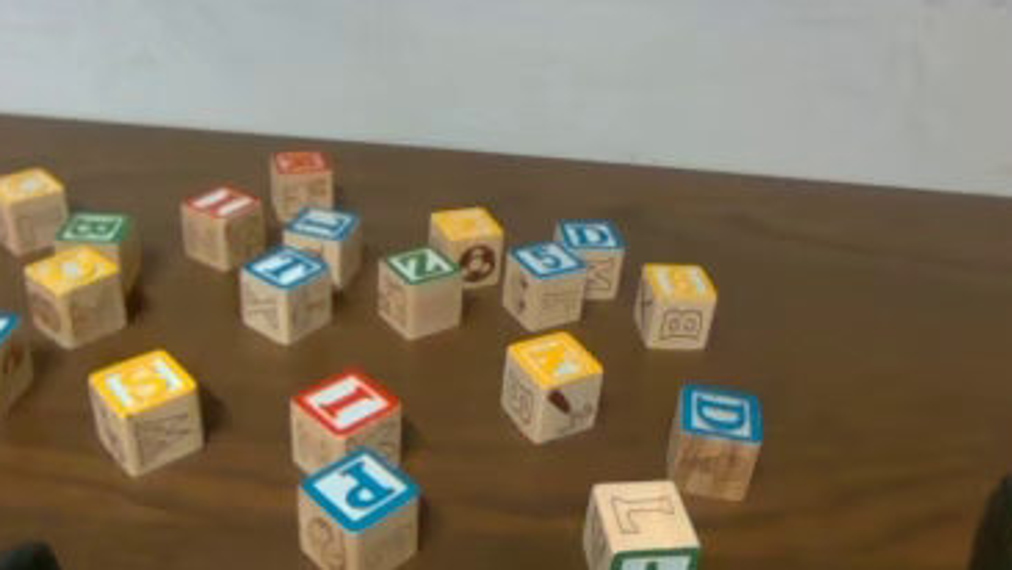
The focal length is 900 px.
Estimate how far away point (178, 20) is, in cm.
57.4
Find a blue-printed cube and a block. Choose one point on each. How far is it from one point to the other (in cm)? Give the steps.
Blue-printed cube: pixel (720, 421), depth ≈ 34.3 cm
Block: pixel (358, 493), depth ≈ 29.2 cm
Gap across the image ≈ 13.1 cm
Depth gap = 34.3 - 29.2 = 5.1 cm
Straight-line distance = √(gap across the image² + depth gap²) = √(13.1² + 5.1²) = 14.1 cm
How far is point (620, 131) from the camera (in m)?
0.62
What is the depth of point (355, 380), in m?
0.34
